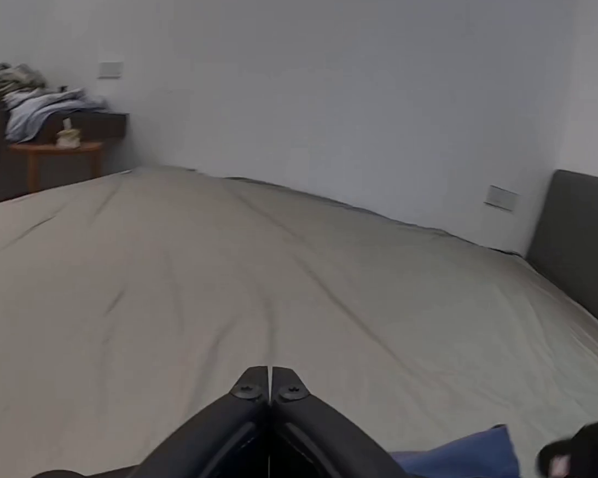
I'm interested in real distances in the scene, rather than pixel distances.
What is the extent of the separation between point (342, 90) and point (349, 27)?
0.316 metres

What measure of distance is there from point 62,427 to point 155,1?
6.205 feet

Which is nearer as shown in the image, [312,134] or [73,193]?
[73,193]

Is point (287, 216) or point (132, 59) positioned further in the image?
point (132, 59)

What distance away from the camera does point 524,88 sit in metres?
1.179

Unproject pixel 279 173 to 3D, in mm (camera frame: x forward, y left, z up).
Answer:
(1488, 91, 318)

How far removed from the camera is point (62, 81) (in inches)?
56.23

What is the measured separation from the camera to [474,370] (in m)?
0.472

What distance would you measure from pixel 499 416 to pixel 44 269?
0.807m

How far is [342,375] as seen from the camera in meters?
0.415

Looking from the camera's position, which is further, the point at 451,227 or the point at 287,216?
the point at 451,227

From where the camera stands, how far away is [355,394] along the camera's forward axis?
383 millimetres

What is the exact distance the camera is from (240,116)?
1420 mm

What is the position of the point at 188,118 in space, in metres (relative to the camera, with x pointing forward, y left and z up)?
(1.448, 0.559, 0.620)

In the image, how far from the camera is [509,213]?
4.529 ft

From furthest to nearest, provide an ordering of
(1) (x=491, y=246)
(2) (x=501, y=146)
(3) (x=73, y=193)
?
(1) (x=491, y=246) > (2) (x=501, y=146) > (3) (x=73, y=193)

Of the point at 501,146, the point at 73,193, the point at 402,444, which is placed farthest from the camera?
the point at 501,146

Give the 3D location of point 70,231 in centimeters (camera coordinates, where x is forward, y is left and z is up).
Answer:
(59.6, 53.0, 1.5)

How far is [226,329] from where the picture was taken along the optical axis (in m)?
0.451

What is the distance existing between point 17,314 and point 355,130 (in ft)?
4.584

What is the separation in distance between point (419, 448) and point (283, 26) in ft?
5.214

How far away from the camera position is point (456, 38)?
1164mm

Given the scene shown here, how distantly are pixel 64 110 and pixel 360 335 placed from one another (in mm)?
1378
